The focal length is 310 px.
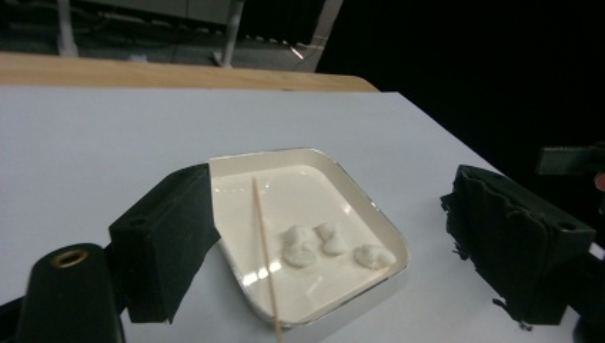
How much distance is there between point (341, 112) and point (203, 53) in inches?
65.44

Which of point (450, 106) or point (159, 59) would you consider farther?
point (159, 59)

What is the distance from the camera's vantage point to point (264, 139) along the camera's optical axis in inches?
13.36

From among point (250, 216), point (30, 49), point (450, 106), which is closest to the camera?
point (250, 216)

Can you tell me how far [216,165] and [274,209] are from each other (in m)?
0.062

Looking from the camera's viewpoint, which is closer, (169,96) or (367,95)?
(169,96)

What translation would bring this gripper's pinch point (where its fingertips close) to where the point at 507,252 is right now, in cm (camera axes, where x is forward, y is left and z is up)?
(-3.8, -4.1, -1.2)

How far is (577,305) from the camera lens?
6.3 centimetres

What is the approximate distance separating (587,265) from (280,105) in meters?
0.374

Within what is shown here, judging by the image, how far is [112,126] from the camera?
27.3 cm

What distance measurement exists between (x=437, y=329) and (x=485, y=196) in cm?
19.6

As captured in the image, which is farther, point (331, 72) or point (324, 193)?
point (331, 72)

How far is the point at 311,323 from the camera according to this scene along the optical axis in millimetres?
202

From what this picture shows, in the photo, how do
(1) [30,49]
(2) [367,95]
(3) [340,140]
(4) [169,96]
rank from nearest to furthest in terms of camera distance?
(4) [169,96], (3) [340,140], (2) [367,95], (1) [30,49]

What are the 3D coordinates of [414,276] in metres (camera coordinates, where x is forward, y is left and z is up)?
(0.266, -0.096, -0.090)

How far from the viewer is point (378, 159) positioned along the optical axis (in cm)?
39.6

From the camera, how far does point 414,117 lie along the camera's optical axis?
1.801 ft

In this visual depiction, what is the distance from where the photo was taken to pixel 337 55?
4.723 feet

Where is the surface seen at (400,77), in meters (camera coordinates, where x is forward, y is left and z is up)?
(1.131, -0.357, 0.344)

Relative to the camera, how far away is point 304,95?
459 mm

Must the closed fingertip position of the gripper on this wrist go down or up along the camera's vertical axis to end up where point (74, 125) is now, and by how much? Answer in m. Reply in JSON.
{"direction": "up", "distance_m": 0.047}

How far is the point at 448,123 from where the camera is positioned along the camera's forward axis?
973 mm

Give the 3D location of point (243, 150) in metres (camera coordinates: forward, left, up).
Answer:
(0.312, 0.060, 0.021)

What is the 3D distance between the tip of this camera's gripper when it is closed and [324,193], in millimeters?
191

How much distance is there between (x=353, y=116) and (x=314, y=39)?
2.316 metres

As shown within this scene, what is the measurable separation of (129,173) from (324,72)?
144.5 centimetres

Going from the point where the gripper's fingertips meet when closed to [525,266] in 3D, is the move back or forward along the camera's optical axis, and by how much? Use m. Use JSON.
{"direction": "back", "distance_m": 0.043}
